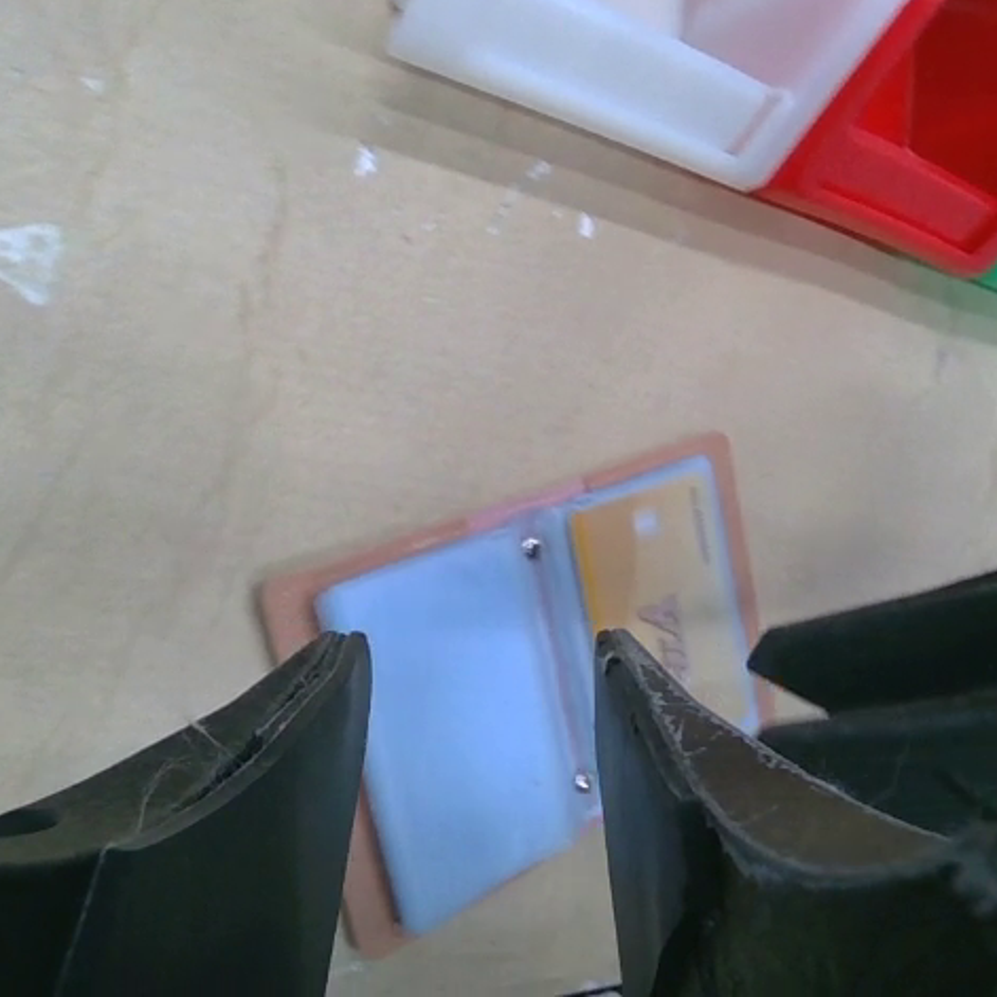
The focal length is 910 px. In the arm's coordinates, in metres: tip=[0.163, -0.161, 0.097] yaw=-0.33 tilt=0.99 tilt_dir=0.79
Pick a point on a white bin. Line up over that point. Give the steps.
White bin: at (689, 66)
Spot straight below the gripper: (287, 606)
Gap right in the picture: about 0.087 m
Gap up in the picture: about 0.138 m
Picture right, in the arm's axes = (cos(yaw), sin(yaw)) = (cos(-0.33), sin(-0.33)) = (0.946, -0.324)
Picture up, in the arm's axes = (-sin(yaw), cos(yaw)) = (0.324, 0.946)
Move = gap right * picture right + gap up * picture up = 0.087 * (0.946, -0.324) + 0.138 * (0.324, 0.946) = (0.127, 0.102) m
New position = tip + move = (0.163, -0.161) + (0.127, 0.102) = (0.290, -0.059) m
Distance to move = sqrt(0.127^2 + 0.102^2) = 0.163 m
Already lined up (within 0.02 m)? 0.163 >= 0.02, so no
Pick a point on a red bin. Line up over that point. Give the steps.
Red bin: at (976, 117)
Spot straight below the gripper: (287, 606)
Gap right in the picture: about 0.247 m
Gap up in the picture: about 0.169 m
Picture right, in the arm's axes = (cos(yaw), sin(yaw)) = (cos(-0.33), sin(-0.33)) = (0.946, -0.324)
Picture up, in the arm's axes = (-sin(yaw), cos(yaw)) = (0.324, 0.946)
Move = gap right * picture right + gap up * picture up = 0.247 * (0.946, -0.324) + 0.169 * (0.324, 0.946) = (0.288, 0.080) m
New position = tip + move = (0.163, -0.161) + (0.288, 0.080) = (0.451, -0.081) m
Distance to move = sqrt(0.288^2 + 0.080^2) = 0.299 m
Already lined up (within 0.02 m)? 0.299 >= 0.02, so no
